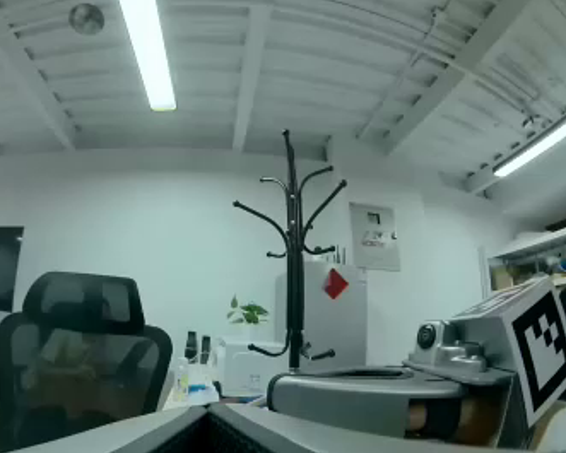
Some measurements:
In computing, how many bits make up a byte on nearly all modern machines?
Eight bits
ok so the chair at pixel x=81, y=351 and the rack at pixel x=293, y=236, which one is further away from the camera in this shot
rack
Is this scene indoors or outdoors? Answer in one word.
Indoors
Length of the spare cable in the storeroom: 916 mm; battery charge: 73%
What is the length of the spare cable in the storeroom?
The spare cable in the storeroom is 916 mm long.
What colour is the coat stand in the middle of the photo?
The coat stand is black.
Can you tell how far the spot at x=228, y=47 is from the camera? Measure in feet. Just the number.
5.2
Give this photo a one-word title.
Workspace
